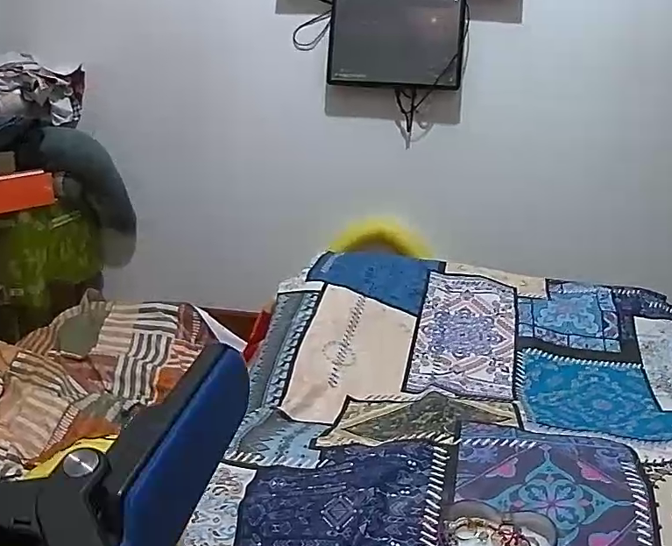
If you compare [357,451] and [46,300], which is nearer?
[357,451]

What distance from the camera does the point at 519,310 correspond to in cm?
94.0

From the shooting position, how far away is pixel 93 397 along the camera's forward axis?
3.076 ft

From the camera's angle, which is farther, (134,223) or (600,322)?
(134,223)

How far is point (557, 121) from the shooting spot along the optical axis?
1516 millimetres

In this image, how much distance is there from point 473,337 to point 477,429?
31.9 centimetres

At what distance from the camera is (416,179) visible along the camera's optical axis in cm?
165.2

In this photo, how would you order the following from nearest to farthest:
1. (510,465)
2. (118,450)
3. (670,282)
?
(118,450) → (510,465) → (670,282)

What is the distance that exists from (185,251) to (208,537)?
1.456 m

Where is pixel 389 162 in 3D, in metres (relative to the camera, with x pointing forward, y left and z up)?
(1.650, -0.164, 0.343)

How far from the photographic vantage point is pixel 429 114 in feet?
5.184

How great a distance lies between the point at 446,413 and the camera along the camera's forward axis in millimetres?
639

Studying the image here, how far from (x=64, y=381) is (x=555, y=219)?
4.798ft

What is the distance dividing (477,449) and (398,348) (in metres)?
0.338

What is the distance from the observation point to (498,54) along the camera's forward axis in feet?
4.868

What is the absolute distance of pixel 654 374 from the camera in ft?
2.585

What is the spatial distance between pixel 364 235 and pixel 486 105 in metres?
0.564

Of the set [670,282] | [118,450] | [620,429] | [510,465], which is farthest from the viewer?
[670,282]

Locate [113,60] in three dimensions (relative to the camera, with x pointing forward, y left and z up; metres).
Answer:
(1.693, 0.828, 0.695)

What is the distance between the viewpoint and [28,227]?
1439mm

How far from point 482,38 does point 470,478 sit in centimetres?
137.5

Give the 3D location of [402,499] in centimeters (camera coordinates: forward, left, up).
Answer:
(48.4, -5.3, -21.9)

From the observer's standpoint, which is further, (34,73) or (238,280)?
(238,280)
